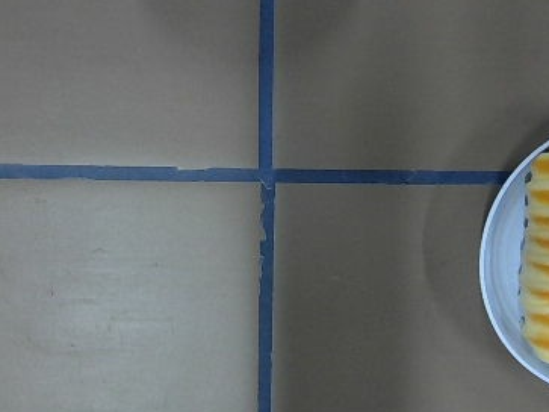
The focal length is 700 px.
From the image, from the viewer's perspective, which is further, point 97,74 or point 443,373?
point 443,373

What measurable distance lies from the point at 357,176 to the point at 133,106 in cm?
16.4

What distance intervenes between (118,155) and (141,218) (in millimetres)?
47

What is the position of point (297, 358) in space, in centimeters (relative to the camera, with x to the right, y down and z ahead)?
(1.7, 11.1, 51.1)

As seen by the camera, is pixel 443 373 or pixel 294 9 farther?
pixel 443 373

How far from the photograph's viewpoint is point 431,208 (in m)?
0.506

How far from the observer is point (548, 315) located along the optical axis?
483mm

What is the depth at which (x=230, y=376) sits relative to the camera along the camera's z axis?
51.0 centimetres

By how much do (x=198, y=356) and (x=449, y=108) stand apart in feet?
0.831

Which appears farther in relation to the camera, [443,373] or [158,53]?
[443,373]

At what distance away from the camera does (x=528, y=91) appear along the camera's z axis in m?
0.500

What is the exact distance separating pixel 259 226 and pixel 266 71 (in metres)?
0.109

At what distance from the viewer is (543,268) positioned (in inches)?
19.16

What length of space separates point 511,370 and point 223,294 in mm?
223

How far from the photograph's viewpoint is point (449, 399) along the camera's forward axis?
520mm

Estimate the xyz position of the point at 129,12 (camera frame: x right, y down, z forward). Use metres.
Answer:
(-0.099, -0.132, 0.481)

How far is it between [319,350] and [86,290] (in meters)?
0.172

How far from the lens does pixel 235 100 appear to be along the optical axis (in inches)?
19.30

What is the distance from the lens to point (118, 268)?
0.499 meters

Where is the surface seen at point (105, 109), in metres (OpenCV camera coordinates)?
(-0.117, -0.066, 0.487)

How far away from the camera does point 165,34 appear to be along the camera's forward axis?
484 mm
